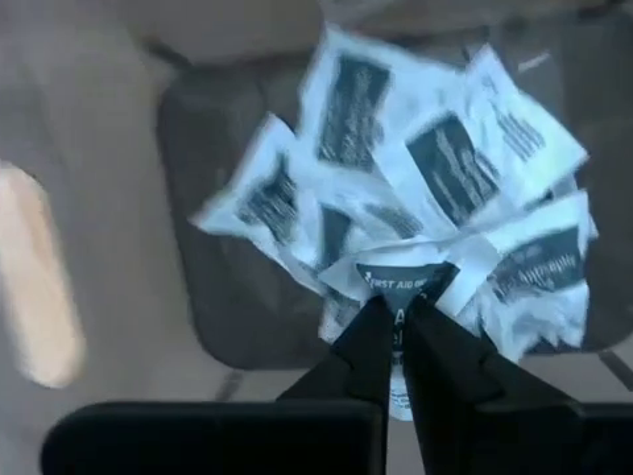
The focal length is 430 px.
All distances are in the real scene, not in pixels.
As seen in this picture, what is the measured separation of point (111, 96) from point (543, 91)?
0.511ft

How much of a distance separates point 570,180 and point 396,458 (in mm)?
127

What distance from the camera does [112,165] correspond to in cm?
17.1

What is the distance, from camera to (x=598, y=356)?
14.9 cm

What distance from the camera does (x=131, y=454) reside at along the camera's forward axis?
0.120ft

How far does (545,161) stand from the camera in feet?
0.414

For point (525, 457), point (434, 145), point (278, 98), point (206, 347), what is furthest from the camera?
point (206, 347)

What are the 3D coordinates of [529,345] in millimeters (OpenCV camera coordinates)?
(74, 37, 140)

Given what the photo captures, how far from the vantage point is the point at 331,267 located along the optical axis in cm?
13.9

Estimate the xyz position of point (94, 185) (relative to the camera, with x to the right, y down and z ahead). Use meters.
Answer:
(-0.087, -0.020, 0.174)

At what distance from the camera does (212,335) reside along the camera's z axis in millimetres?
177

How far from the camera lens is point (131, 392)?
0.190 meters

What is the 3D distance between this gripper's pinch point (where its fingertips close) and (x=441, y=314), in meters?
0.020

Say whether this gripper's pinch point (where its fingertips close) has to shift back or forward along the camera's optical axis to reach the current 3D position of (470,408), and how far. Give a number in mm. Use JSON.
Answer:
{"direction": "back", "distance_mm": 51}

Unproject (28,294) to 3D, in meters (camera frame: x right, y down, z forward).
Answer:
(-0.122, 0.024, 0.190)

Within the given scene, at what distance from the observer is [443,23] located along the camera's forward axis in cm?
13.8

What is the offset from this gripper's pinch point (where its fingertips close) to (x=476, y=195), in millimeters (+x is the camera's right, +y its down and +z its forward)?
(31, -32, 22)

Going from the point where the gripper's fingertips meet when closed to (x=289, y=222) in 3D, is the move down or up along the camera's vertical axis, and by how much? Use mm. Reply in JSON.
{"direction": "up", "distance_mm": 24}

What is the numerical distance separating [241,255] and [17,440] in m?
0.144

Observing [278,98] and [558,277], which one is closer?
[558,277]

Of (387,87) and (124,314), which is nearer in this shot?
(387,87)

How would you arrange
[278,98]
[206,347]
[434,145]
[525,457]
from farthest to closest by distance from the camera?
[206,347]
[278,98]
[434,145]
[525,457]

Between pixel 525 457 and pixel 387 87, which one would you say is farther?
pixel 387 87

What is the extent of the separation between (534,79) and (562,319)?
0.081 metres

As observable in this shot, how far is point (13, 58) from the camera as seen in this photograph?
170 mm

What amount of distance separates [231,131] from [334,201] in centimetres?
4.9

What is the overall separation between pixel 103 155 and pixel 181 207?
3.7 cm
